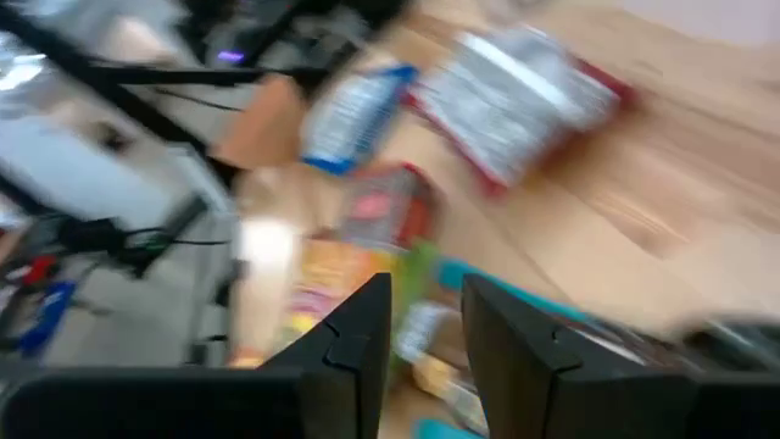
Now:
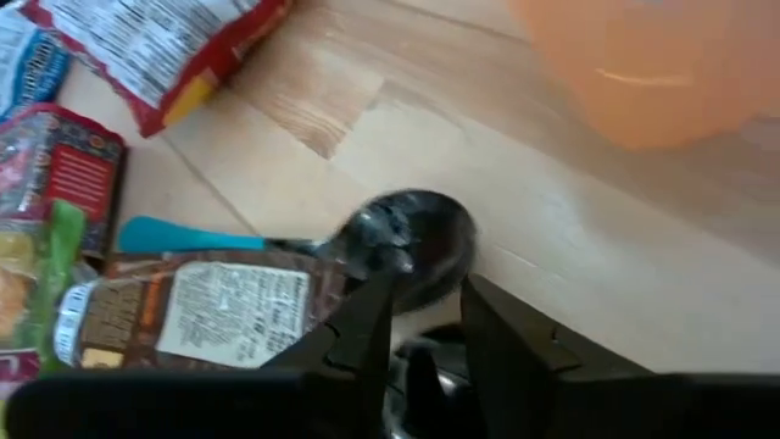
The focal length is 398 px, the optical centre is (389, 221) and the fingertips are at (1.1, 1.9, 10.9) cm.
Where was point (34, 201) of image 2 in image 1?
[400, 234]
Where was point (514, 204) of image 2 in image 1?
out of view
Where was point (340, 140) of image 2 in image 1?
[674, 245]
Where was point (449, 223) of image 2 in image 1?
out of view
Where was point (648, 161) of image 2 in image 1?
out of view
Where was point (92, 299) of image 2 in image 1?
[443, 323]
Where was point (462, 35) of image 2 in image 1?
out of view
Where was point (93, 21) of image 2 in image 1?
[461, 112]
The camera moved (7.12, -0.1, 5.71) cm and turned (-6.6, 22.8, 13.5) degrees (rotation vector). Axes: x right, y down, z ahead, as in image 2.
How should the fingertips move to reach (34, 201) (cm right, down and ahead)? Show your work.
In image 1: (400, 234)
Lens distortion: small
With the camera's turn undone = (400, 234) rotated by (6.6, -22.8, -13.5) degrees = (233, 204)
Disparity in x = 233 - 34 = 199 px
Pixels from centre = 233 - 389 = -156 px
Depth = (focal length * move right - pixels from centre * move ahead) / disparity = (398 * 7.12 - (-156) * 5.71) / 199 = (2833.76 - (-890.76)) / 199 = 3724.52 / 199 = 18.7 cm
Right of the camera ~ -16.9 cm
Down from the camera ~ -0.9 cm
From the fingertips = (right, down, depth) - fingertips = (-16.9, -0.9, 18.7) - (1.1, 1.9, 10.9) = (-18.0, -2.8, 7.8) cm
Between the fingers? no
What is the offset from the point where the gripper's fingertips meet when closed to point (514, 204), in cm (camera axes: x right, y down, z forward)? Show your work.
In image 1: out of view, so can't triangulate
Estimated depth ~ 12.9 cm
Right of the camera = (x - centre x) * depth / focal length = (514 - 389) * 12.9 / 398 = 4.1 cm
Down from the camera = (y - centre y) * depth / focal length = (204 - 221) * 12.9 / 398 = -0.6 cm
From the fingertips = (right, down, depth) - fingertips = (4.1, -0.6, 12.9) - (1.1, 1.9, 10.9) = (3.0, -2.5, 2.0) cm
Between the fingers? no
